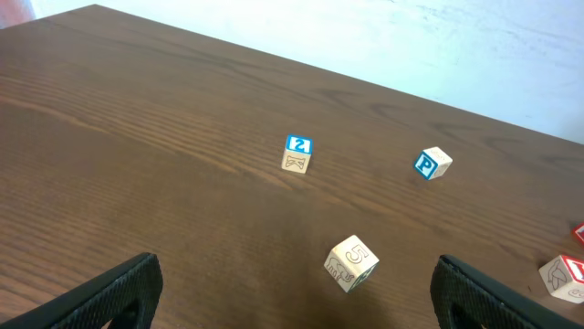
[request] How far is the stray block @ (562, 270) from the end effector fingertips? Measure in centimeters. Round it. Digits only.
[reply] 33
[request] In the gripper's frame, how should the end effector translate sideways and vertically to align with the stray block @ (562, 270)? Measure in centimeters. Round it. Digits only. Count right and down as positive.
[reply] 26, 14
